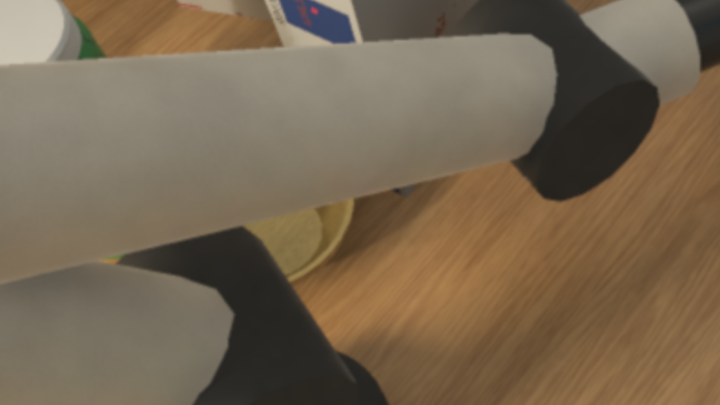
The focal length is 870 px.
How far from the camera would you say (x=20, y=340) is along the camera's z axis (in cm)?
25.9

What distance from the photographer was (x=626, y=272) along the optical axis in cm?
48.5

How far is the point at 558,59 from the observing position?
0.386 meters

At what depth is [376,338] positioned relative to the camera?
0.495m

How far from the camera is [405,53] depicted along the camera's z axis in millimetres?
336

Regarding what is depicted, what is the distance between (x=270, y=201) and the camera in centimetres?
29.3

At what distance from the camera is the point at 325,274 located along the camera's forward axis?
1.720 feet

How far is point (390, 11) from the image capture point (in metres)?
0.436
